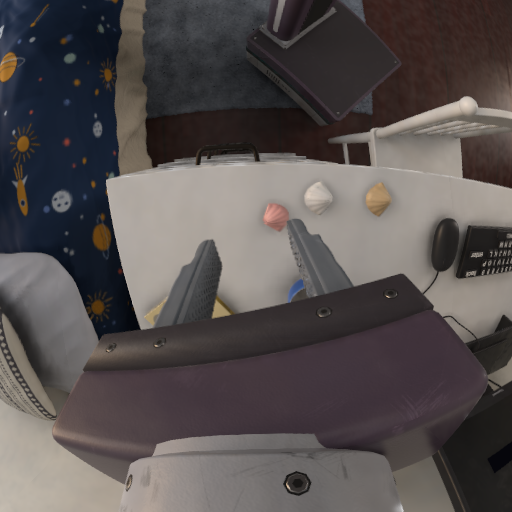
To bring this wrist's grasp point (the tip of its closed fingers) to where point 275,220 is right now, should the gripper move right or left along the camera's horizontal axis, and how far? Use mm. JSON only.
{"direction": "right", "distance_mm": 30}

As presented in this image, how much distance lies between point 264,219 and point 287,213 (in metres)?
0.035

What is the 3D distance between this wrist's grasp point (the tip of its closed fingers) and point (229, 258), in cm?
21.0

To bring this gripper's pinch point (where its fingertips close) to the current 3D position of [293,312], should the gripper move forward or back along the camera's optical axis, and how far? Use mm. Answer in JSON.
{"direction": "back", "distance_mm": 115}

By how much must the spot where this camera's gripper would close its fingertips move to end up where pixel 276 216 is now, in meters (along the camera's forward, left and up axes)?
(0.169, -0.031, 0.047)

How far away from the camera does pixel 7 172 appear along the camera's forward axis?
340mm

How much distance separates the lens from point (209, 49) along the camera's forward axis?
0.804 m

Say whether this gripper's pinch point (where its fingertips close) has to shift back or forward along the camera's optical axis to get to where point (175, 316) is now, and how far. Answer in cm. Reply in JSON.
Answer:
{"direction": "back", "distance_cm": 8.4}

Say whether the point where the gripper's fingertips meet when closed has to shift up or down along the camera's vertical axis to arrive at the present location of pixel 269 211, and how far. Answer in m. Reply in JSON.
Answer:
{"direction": "up", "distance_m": 0.055}

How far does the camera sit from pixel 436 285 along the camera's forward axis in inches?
16.80

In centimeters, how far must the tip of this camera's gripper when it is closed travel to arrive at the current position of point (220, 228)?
19.6

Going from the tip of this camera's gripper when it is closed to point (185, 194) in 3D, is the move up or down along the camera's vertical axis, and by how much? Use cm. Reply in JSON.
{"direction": "up", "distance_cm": 8.1}

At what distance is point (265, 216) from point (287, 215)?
32 millimetres

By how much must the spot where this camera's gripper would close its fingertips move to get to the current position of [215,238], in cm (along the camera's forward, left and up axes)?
(19.3, 5.9, 1.8)

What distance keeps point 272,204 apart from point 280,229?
40mm

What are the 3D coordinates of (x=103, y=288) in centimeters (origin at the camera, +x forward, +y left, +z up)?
(56.4, 39.1, -8.3)

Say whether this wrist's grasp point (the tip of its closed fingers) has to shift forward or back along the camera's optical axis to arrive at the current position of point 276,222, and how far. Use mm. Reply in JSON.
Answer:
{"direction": "forward", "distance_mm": 173}

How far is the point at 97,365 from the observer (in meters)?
0.066

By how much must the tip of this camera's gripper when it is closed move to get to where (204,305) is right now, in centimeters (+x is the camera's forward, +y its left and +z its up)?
(-5.7, 2.5, -3.4)

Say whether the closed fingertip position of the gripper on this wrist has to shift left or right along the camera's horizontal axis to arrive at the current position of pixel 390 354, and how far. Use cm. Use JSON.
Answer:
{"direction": "right", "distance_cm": 3.2}
